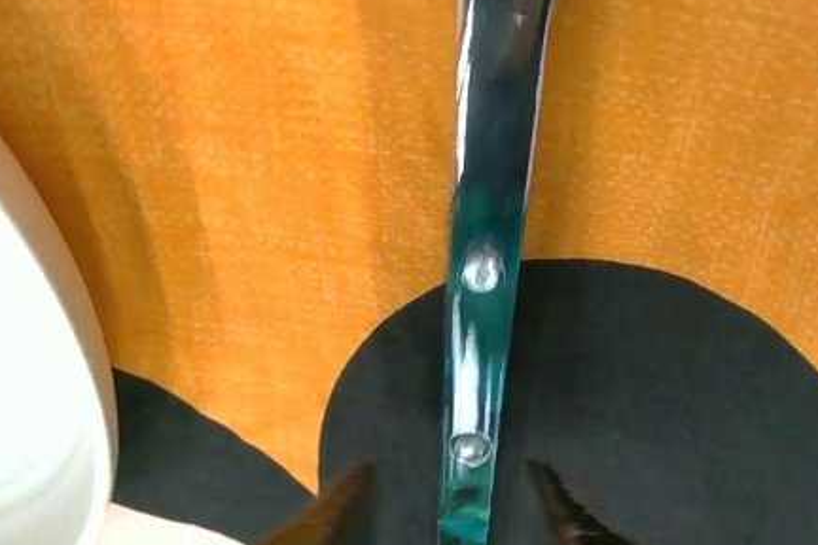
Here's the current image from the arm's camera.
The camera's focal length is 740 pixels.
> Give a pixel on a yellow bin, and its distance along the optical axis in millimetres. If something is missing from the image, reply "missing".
missing
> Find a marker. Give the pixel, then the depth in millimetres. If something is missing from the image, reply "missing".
missing
